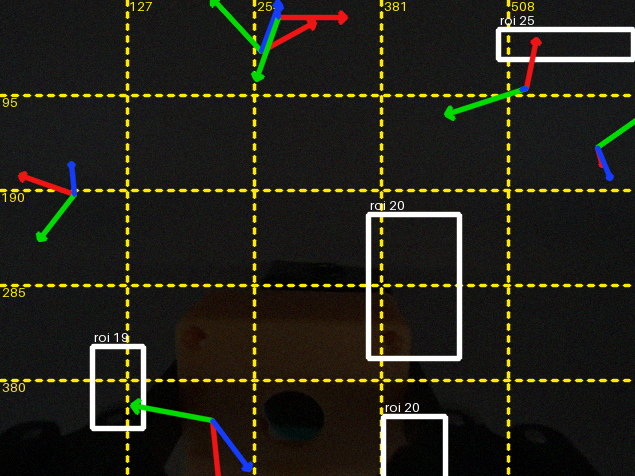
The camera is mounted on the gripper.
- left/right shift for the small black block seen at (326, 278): 1 centimeter to the right
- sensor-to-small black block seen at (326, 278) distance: 21 centimeters
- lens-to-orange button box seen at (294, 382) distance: 13 centimeters
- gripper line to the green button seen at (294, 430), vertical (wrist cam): 1 centimeter down
